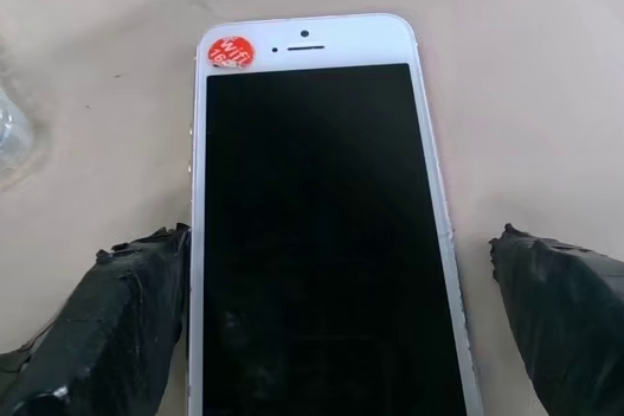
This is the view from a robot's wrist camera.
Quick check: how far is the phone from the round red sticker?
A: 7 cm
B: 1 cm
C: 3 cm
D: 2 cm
A
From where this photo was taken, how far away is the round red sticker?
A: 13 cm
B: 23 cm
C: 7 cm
A
